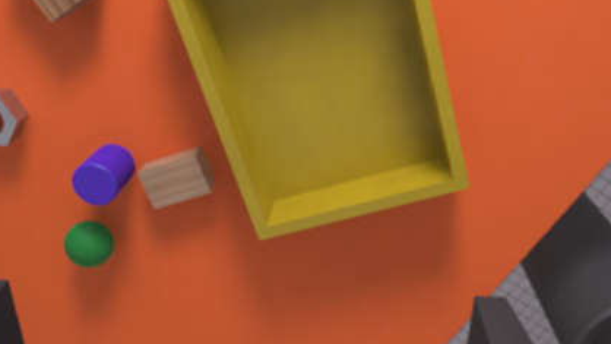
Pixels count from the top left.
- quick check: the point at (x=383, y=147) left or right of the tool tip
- Right.
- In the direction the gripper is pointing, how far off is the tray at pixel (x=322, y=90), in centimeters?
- Roughly 29.2 centimeters.
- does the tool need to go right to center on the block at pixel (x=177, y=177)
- No.
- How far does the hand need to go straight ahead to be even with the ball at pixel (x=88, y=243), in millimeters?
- Roughly 264 millimeters.
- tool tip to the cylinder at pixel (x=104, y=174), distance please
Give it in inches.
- Roughly 11.6 inches.
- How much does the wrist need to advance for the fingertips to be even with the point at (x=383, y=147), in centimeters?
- Roughly 29.1 centimeters.
